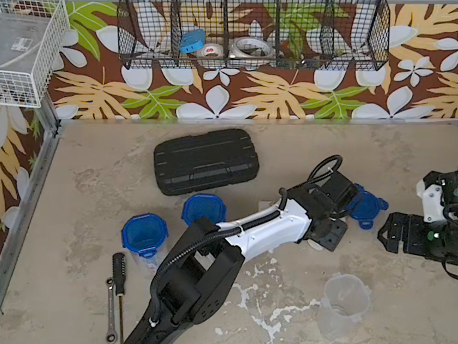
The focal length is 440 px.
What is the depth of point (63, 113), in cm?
125.6
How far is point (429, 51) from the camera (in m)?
1.080
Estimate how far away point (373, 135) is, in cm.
120.7
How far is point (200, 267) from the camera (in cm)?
63.5
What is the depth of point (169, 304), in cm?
62.7
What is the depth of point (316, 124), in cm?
124.9
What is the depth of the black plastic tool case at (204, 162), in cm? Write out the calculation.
Physical size ≈ 25.0 cm
Endpoints: (154, 169), (255, 154)
Apparent size = √((255 − 154)² + (169 − 154)²) = 102 px
Depth = focal length × physical size ÷ apparent size = 440 × 25.0 ÷ 102 = 107.8 cm
